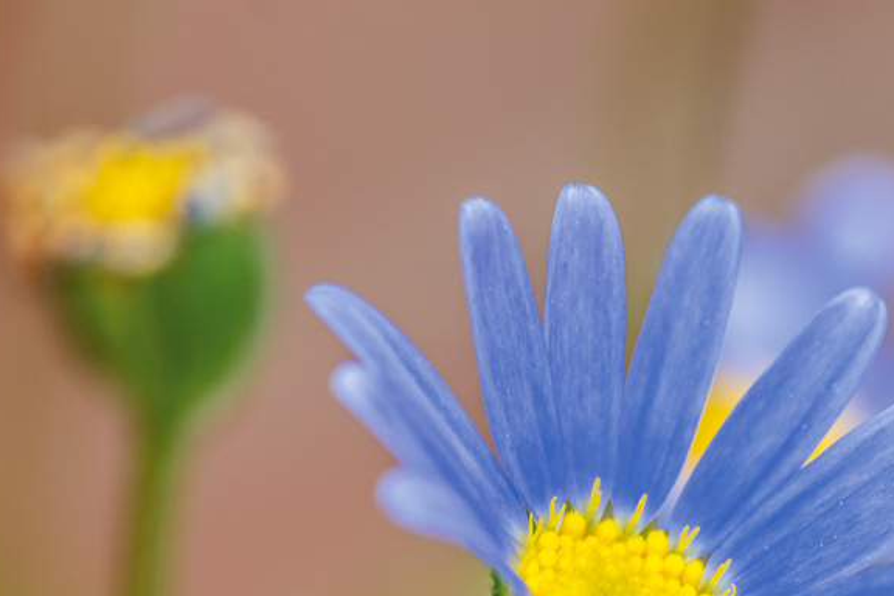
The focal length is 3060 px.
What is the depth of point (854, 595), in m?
0.109
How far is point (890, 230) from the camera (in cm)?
15.5
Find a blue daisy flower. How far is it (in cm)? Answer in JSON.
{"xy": [711, 522], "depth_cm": 11.5}
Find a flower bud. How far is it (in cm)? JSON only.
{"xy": [152, 246], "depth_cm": 12.9}
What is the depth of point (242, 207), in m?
0.130
